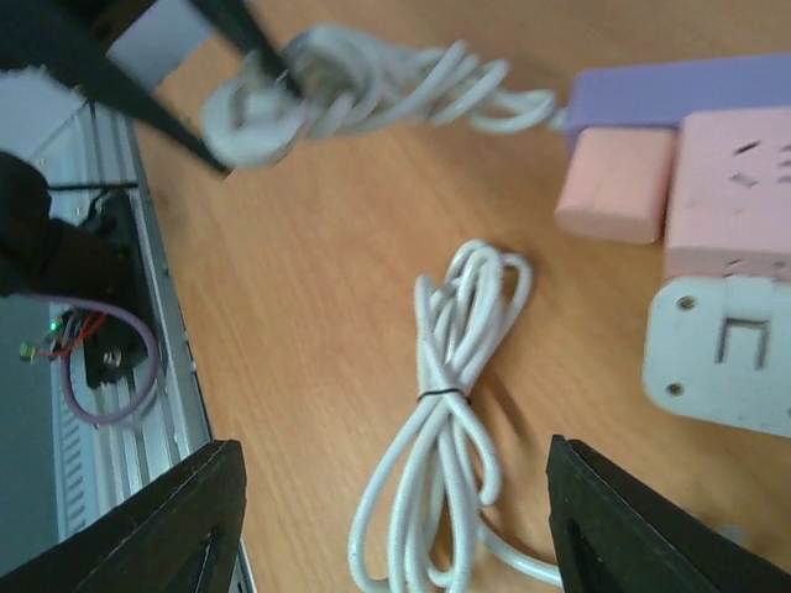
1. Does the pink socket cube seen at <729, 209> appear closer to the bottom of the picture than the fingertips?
No
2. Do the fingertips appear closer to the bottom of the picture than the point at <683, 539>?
No
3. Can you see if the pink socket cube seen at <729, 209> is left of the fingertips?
No
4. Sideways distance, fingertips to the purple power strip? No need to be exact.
Right by 11 cm
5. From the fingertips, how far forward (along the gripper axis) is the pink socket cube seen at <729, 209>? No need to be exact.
Roughly 10 cm
